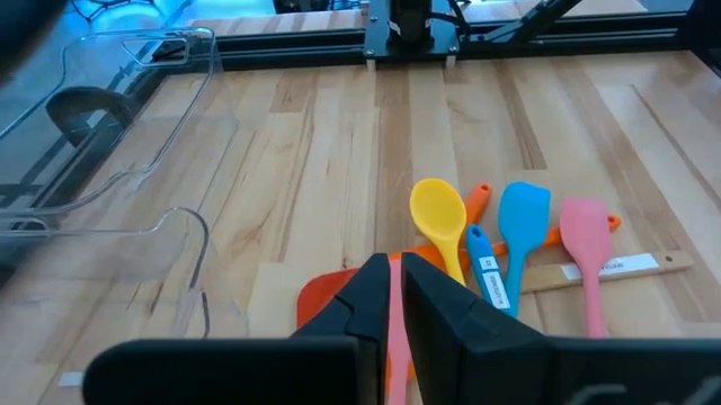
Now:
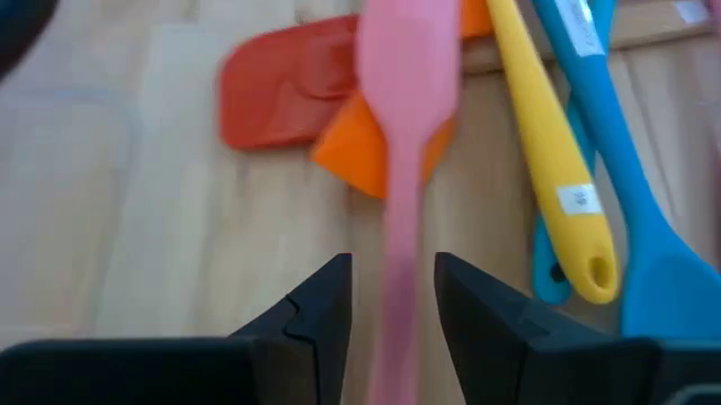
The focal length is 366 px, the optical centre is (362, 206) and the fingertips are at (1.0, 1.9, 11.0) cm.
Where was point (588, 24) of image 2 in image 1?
[499, 288]
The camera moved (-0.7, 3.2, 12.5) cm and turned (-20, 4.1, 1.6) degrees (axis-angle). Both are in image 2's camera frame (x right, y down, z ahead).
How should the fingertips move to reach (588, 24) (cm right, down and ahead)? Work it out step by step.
In image 1: (499, 288)
Lens distortion: small
Without the rotation = (499, 288) rotated by (20, -4.1, -1.6) degrees = (468, 155)
Disparity in y = 155 - 24 = 131 px
Pixels from centre = 155 - 206 = -51 px
Depth = (focal length * move down - pixels from centre * move ahead) / disparity = (366 * 3.2 - (-51) * 12.5) / 131 = (1171.2 - (-637.5)) / 131 = 1808.7 / 131 = 13.8 cm
Right of the camera ~ 8.6 cm
Down from the camera ~ -7.0 cm
From the fingertips = (right, down, depth) - fingertips = (8.6, -7.0, 13.8) - (1.0, 1.9, 11.0) = (7.6, -8.9, 2.8) cm
Between the fingers? no
